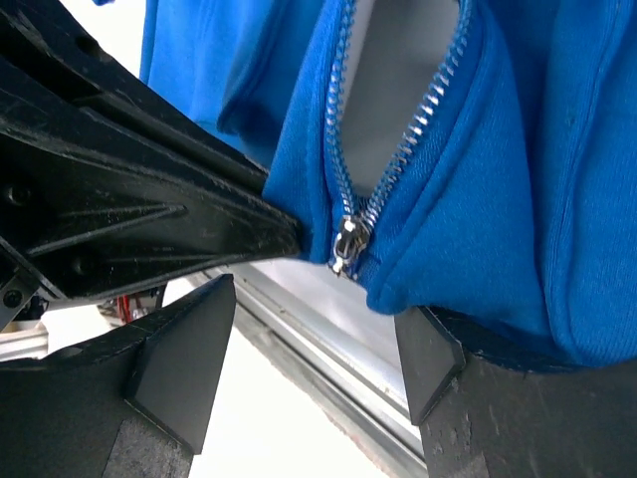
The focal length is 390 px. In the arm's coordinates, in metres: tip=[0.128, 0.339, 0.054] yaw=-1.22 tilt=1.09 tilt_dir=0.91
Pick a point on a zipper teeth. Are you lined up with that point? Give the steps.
Zipper teeth: at (434, 97)
Going straight down, the gripper lands at: (354, 280)
Error right in the picture ≈ 0.060 m
Error up in the picture ≈ 0.055 m
Picture right, in the arm's axes = (cos(yaw), sin(yaw)) = (cos(-1.22), sin(-1.22)) = (0.344, -0.939)
Picture up, in the arm's axes = (-sin(yaw), cos(yaw)) = (0.939, 0.344)
Move = error right · picture right + error up · picture up = 0.060 · (0.344, -0.939) + 0.055 · (0.939, 0.344) = (0.072, -0.037) m
Target = tip + move = (0.128, 0.339) + (0.072, -0.037) = (0.200, 0.302) m
Length of the move = √(0.072² + (-0.037)²) = 0.081 m
Lined up (within 0.02 m)? 0.081 ≥ 0.02, so no
